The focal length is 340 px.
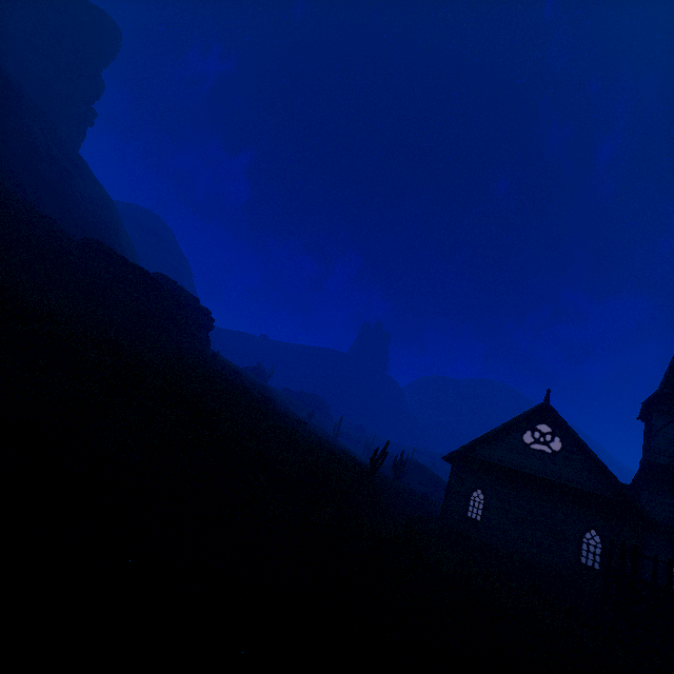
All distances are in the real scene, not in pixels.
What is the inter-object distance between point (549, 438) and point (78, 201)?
6253cm

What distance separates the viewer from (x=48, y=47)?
51.1m

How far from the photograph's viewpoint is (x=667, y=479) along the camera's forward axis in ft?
71.8

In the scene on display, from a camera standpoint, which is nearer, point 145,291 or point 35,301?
point 35,301

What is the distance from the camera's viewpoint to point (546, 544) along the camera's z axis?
19.1 metres

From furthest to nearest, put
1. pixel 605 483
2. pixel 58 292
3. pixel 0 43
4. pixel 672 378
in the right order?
pixel 0 43 > pixel 672 378 > pixel 58 292 > pixel 605 483

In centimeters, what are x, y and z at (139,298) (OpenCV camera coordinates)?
(-1755, -342, 2995)

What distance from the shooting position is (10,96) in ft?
132

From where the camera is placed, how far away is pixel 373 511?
755 inches

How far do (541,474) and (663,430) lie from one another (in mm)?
10631

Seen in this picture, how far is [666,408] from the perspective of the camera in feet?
77.8

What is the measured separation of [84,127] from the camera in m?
55.8

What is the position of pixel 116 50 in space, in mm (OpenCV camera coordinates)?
(-39036, -50774, 59625)

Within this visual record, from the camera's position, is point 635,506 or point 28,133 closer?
point 635,506

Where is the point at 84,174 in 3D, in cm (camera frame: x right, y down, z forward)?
(-3868, -2496, 5169)

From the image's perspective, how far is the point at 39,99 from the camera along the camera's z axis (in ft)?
166

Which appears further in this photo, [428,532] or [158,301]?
[158,301]

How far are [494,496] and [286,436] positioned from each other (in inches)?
542

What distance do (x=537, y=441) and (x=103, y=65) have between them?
277ft

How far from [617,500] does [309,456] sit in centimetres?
1705

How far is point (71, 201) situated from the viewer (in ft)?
146

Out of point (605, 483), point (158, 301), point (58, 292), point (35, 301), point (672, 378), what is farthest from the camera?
point (158, 301)

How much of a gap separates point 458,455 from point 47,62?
253ft
